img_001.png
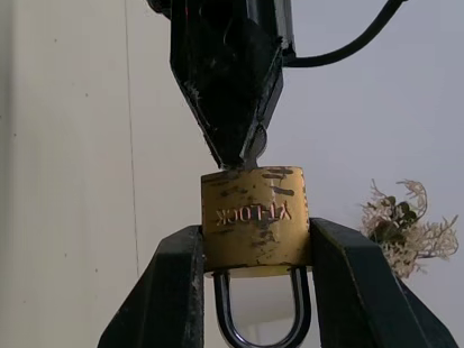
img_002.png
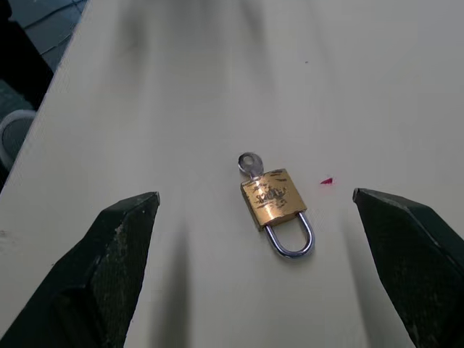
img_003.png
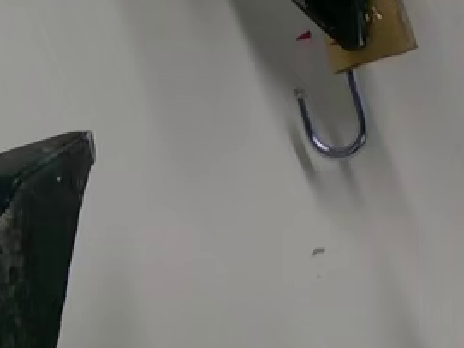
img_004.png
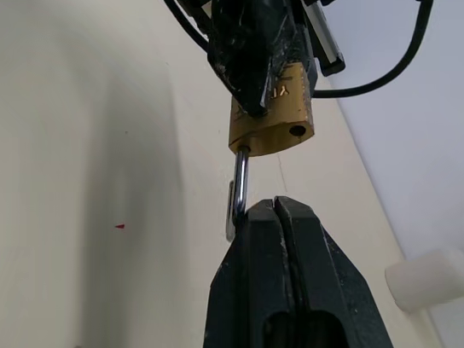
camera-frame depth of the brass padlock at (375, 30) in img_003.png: 186 millimetres
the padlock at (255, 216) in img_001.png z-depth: 97 millimetres
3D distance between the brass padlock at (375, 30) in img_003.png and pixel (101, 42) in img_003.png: 89 millimetres
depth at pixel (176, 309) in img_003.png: 194 millimetres
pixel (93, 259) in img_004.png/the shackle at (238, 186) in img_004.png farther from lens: pixel (93, 259) in img_004.png
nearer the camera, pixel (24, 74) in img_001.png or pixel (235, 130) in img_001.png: pixel (235, 130) in img_001.png
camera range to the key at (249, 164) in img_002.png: 151 millimetres
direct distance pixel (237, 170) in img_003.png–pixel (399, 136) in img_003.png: 57 millimetres
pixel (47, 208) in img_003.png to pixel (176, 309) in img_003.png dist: 114 millimetres
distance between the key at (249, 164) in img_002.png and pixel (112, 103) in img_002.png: 97 millimetres
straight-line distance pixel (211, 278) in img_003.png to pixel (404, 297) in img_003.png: 58 millimetres
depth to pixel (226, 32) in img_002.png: 211 millimetres
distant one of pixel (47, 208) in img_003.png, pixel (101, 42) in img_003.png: pixel (101, 42) in img_003.png
